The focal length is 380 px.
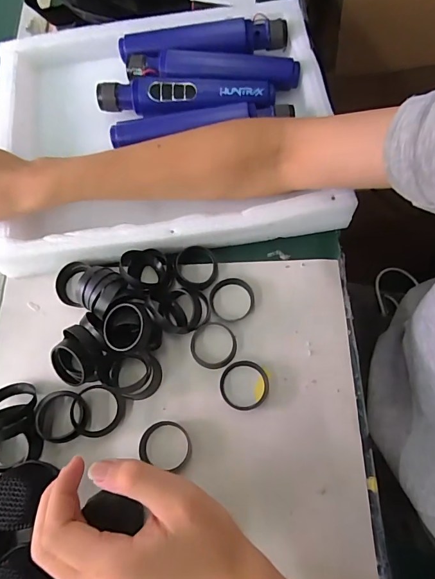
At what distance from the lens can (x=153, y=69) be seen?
0.424m

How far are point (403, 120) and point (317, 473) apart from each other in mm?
291

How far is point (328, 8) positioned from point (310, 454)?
667 mm

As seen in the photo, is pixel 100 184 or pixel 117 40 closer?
pixel 100 184

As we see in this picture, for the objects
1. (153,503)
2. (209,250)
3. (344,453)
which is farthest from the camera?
(209,250)

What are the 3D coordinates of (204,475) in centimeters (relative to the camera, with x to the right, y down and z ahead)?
(-1.1, 15.7, 31.1)

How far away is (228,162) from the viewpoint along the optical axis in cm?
34.5

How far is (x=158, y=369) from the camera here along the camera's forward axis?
0.354 metres

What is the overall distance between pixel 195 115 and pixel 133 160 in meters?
0.099

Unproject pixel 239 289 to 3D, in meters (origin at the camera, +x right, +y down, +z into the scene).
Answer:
(0.023, 0.000, 0.376)

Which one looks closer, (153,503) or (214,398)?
(153,503)

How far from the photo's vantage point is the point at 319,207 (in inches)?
14.10

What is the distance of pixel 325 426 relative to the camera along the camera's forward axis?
329 mm

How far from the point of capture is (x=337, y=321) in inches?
14.15

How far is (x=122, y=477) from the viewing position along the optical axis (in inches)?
8.59

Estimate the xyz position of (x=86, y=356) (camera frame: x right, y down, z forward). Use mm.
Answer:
(-119, 61, 344)

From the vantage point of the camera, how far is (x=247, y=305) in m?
0.370

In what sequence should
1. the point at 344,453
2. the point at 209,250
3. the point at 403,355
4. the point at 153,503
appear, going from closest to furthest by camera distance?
1. the point at 153,503
2. the point at 344,453
3. the point at 209,250
4. the point at 403,355

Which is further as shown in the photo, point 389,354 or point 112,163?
point 389,354

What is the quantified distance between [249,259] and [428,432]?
0.829 feet

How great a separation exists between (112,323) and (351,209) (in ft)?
0.822

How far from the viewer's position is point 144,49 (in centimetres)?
43.7

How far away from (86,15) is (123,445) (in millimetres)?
505
